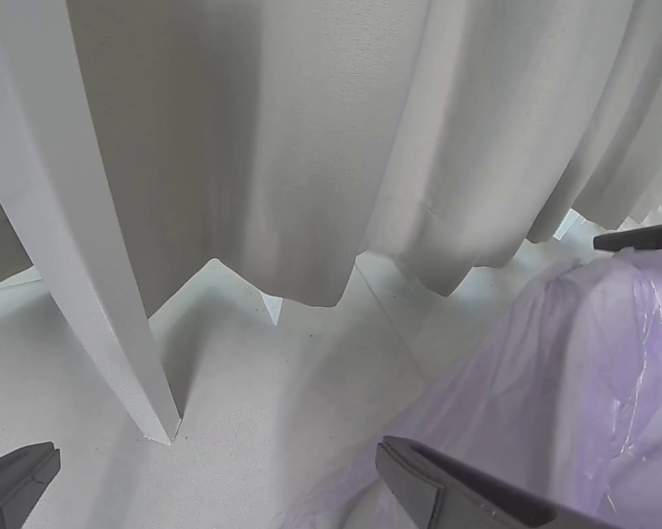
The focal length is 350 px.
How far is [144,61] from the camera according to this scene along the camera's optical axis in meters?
0.170

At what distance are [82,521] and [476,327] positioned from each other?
18.55 inches

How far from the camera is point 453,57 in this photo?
274 millimetres

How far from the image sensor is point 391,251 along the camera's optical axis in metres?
0.419

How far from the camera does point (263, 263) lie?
0.327 m

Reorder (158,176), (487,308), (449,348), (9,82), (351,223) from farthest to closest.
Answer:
(487,308) → (449,348) → (351,223) → (158,176) → (9,82)

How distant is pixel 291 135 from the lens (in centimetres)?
24.1

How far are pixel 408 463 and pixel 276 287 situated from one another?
0.882 feet

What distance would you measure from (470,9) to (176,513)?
1.511ft

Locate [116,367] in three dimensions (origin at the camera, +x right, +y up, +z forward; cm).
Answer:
(-9.8, -5.0, 13.7)

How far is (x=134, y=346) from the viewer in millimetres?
136

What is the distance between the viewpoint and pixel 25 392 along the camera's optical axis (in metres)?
0.231

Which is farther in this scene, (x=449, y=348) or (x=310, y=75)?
(x=449, y=348)

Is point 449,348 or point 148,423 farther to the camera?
point 449,348

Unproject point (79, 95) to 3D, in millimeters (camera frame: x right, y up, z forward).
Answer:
(-62, 46, 69)

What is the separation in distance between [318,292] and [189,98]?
0.684 feet

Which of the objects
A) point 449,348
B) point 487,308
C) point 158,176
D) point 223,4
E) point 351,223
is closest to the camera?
point 223,4

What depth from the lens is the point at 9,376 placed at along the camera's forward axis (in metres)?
0.234

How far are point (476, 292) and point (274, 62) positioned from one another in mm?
402

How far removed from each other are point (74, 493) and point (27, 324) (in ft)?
0.657

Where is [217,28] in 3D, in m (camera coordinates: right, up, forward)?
(-0.065, 0.161, 0.200)

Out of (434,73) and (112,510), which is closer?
(112,510)

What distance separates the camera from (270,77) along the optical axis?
0.217 meters
